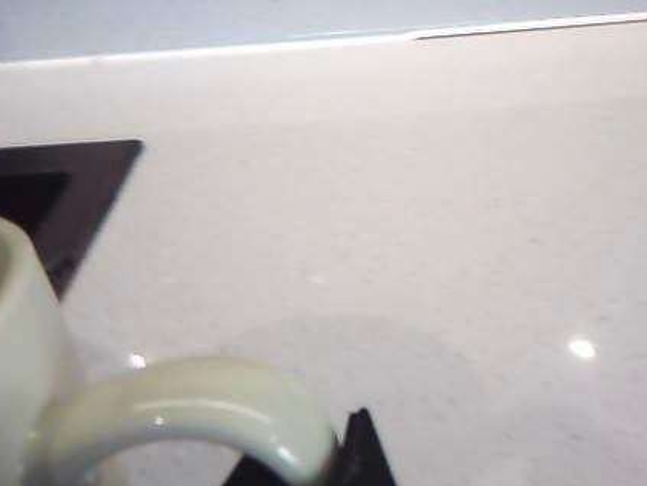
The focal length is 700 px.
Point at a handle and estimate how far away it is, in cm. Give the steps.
Pixel: (182, 411)
Edges: (28, 454), (328, 421)
Apparent span = √((328 - 28)² + (454 - 421)²) = 302 px
Physical span ≈ 3.7 cm
Distance from the camera = focal length × physical span / apparent span = 700 × 3.7 / 302 = 8.6 cm
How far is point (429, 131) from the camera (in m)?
0.34
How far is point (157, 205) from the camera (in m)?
0.31
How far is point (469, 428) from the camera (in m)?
0.20
